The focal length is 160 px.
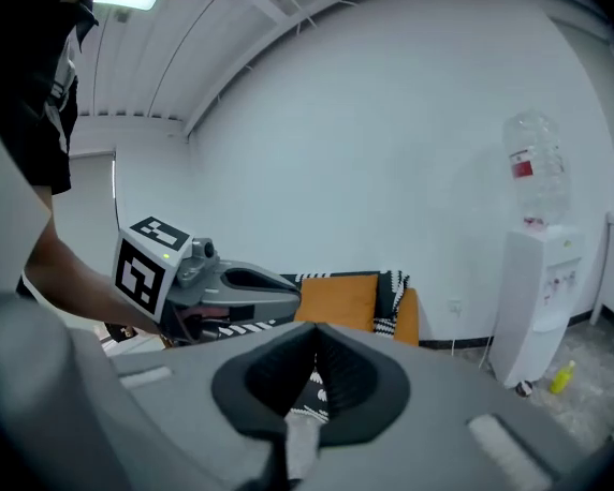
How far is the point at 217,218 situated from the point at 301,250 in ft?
3.365

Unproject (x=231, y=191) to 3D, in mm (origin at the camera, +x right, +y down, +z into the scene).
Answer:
(-695, -490, 1379)

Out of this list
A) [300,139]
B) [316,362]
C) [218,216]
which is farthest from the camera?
[218,216]

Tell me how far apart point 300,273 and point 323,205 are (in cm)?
52.2

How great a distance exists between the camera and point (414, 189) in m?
0.721

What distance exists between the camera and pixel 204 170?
60.48 inches

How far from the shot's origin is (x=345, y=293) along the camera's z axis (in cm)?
84.7

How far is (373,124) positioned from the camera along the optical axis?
73.8 centimetres

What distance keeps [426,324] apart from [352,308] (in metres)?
0.550

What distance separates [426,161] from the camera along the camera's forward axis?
653mm

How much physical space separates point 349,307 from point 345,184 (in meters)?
0.686

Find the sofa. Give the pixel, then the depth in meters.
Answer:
(341, 299), 0.839 meters

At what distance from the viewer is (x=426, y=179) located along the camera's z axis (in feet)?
2.223

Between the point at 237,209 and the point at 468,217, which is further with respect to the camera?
the point at 237,209

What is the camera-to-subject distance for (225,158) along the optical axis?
4.390 ft

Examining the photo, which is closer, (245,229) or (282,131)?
(282,131)

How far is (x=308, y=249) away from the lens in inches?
43.96

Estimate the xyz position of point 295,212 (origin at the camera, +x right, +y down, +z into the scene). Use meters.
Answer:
(-0.079, -0.225, 1.105)
